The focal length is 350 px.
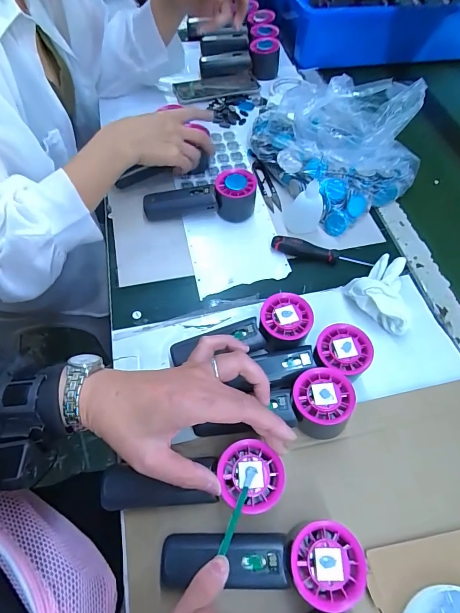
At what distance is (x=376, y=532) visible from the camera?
1.071 ft

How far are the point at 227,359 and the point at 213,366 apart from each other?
15 mm

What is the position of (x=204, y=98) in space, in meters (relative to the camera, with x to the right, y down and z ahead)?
(-0.047, -0.387, 0.659)

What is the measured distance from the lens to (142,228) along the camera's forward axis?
51.2cm

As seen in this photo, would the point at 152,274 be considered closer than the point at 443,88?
Yes

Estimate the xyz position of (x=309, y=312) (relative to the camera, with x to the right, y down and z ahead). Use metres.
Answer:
(0.087, 0.007, 0.387)

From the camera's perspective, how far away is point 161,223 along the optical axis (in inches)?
20.27

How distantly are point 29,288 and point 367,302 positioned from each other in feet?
1.30

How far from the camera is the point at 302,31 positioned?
0.70m

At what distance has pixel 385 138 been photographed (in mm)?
518

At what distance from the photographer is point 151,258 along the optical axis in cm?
48.3

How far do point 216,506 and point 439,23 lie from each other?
1.00 m

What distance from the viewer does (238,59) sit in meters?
0.69

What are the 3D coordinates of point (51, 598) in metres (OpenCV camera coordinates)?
(-0.147, 0.242, 0.292)

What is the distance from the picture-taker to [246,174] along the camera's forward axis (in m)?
0.49

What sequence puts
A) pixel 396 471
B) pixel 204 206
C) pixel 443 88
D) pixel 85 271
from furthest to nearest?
pixel 443 88 > pixel 85 271 > pixel 204 206 > pixel 396 471

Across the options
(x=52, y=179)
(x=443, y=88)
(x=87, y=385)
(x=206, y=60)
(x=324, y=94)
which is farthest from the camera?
(x=443, y=88)

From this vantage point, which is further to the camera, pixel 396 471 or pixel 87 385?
pixel 396 471

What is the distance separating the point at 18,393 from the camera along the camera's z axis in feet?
0.93

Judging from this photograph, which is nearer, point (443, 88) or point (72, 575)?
point (72, 575)

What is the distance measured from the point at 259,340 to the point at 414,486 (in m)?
0.21

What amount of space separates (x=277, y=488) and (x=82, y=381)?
187 millimetres

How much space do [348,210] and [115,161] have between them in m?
0.32
